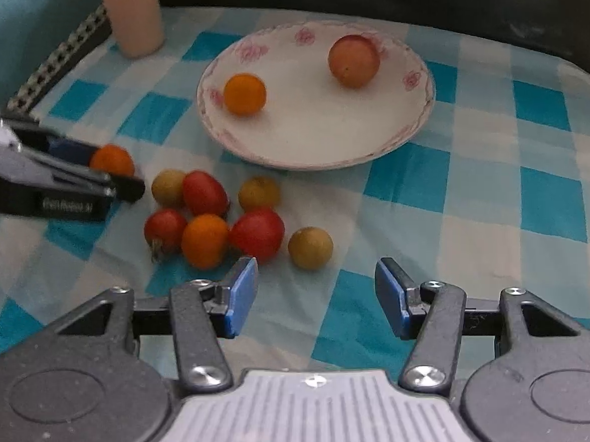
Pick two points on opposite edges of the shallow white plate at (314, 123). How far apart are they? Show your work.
Real size ≈ 17.6 cm
Opposite edges: (199, 113), (432, 79)
Apparent size = √((432 - 199)² + (113 - 79)²) = 235 px
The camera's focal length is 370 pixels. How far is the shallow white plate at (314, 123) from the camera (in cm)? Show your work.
Depth = focal length × real size / apparent size = 370 × 17.6 / 235 = 27.7 cm
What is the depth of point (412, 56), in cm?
29.0
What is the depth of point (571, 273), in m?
0.20
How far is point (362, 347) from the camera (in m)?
0.19
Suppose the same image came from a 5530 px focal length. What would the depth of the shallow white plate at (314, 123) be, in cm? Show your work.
Depth = focal length × real size / apparent size = 5530 × 17.6 / 235 = 414.2 cm
